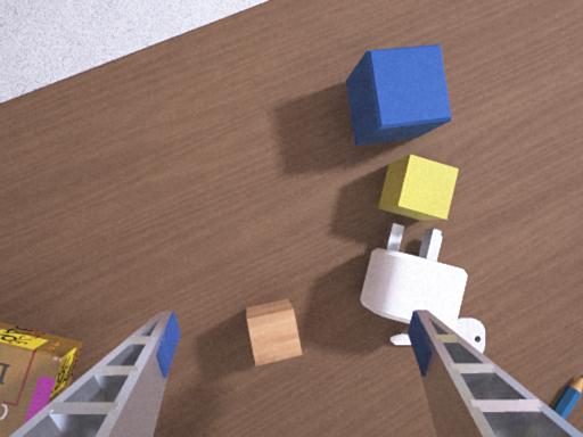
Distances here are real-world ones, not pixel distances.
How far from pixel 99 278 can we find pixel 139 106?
88mm

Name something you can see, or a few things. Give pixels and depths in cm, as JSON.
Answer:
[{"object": "block", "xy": [418, 188], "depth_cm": 17.0}, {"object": "plug", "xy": [412, 280], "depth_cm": 16.1}, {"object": "cube", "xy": [273, 331], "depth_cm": 16.3}]

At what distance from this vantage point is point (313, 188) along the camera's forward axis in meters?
0.189

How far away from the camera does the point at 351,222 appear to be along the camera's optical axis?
0.192m

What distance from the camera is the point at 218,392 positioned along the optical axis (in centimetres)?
18.0

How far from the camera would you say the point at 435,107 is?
0.161m

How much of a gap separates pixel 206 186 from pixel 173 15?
80.5cm

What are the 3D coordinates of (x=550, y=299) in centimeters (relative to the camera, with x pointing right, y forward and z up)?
(15.1, 20.7, -4.8)

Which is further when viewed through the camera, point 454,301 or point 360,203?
point 360,203

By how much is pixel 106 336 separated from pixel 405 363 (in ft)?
0.514

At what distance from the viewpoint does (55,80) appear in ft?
2.540

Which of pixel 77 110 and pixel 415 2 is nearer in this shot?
pixel 77 110

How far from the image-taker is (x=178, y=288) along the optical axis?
0.179m

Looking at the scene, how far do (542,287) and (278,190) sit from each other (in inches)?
6.45

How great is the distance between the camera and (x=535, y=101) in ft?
0.683

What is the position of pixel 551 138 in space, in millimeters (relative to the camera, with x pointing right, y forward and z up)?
(154, 209, 47)

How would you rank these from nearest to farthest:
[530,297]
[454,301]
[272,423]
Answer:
1. [454,301]
2. [272,423]
3. [530,297]

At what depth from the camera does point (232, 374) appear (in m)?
0.182
